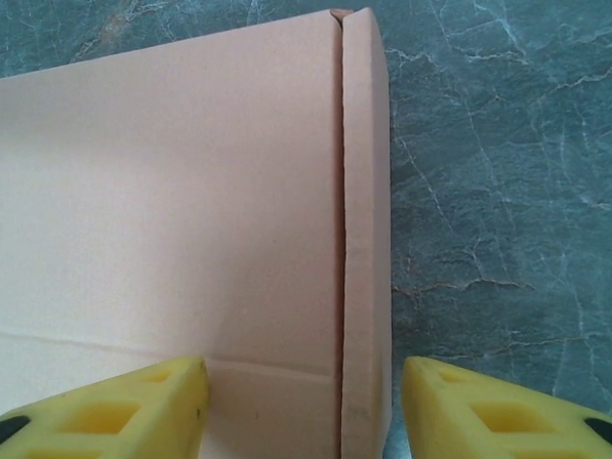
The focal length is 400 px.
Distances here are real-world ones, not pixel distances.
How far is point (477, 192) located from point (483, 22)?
0.05m

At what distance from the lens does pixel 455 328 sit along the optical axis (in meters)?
0.11

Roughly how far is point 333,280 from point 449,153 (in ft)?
0.19

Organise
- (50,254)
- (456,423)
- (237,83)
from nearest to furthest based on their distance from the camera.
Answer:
(456,423) < (237,83) < (50,254)

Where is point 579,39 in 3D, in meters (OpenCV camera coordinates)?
(0.071, -0.049, 0.103)

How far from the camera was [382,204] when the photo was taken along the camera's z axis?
97 mm

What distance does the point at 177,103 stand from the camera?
9.6cm

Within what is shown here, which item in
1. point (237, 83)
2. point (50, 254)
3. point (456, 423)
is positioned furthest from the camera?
point (50, 254)

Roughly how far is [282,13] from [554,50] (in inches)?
3.25

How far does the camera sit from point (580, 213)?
0.10m

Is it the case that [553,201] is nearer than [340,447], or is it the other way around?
[340,447]

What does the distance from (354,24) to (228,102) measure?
0.105 feet

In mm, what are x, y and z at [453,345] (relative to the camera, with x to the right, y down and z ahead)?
(42, 33, 114)

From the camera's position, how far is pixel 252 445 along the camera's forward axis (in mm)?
89

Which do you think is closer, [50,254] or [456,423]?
[456,423]

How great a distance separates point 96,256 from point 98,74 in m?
0.05

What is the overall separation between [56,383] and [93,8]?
0.14m

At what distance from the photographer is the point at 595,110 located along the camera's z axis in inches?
4.01

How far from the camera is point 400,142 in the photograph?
0.12m

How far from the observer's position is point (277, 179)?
86 millimetres

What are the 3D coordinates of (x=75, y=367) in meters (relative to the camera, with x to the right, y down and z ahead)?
(-0.063, 0.037, 0.108)

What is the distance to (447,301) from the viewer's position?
11.5 centimetres
